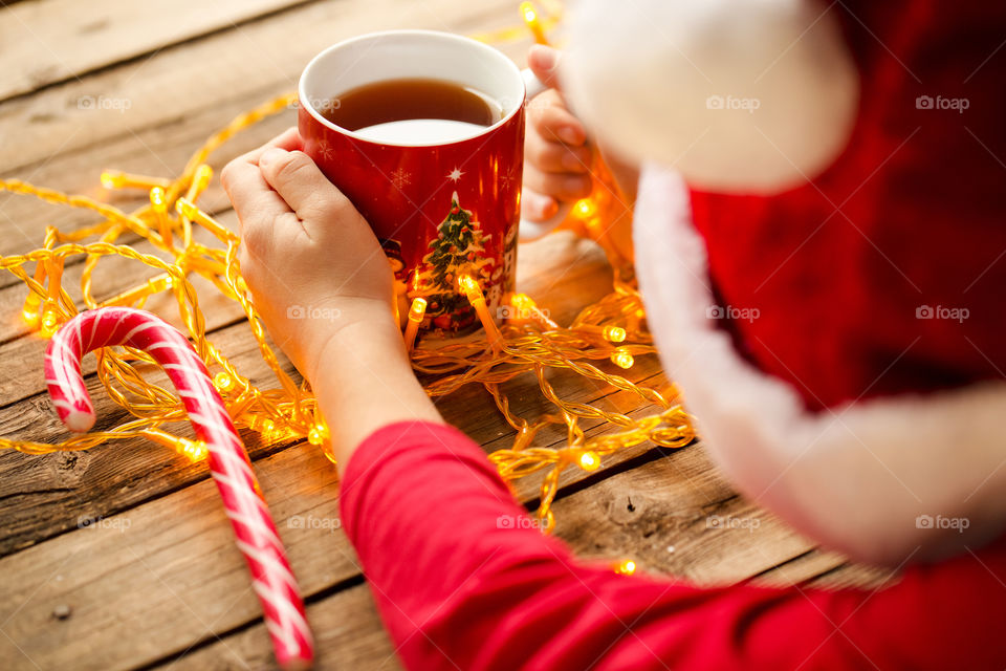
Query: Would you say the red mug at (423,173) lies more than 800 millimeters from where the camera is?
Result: no
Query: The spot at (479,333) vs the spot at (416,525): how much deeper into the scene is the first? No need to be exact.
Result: about 94 millimeters
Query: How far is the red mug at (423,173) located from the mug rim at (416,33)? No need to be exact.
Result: about 76 millimeters
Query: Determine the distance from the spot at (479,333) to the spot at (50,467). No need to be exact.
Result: about 169 millimeters
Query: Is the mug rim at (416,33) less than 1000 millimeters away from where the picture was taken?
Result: yes
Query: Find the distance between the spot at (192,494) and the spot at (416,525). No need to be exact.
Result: about 101 millimeters
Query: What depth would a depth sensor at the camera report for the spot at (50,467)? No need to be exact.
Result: about 454 millimeters
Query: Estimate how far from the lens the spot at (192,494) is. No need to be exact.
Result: about 447 millimeters
